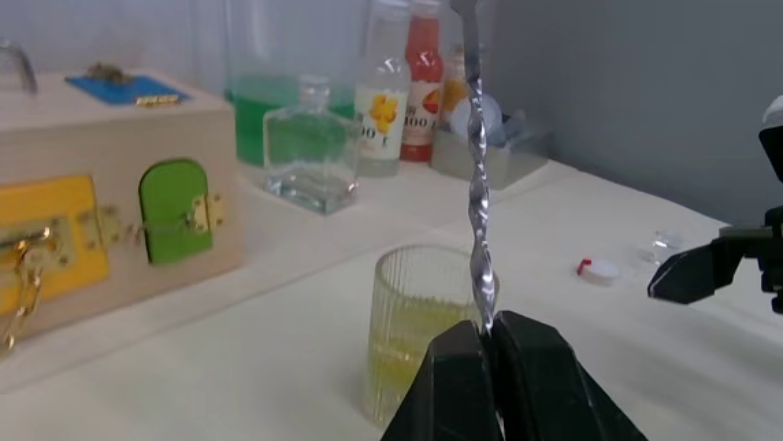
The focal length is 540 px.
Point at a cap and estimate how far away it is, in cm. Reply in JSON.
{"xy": [388, 7], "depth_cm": 57.2}
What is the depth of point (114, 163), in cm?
32.4
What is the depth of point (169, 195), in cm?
35.4
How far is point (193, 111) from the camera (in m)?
0.351
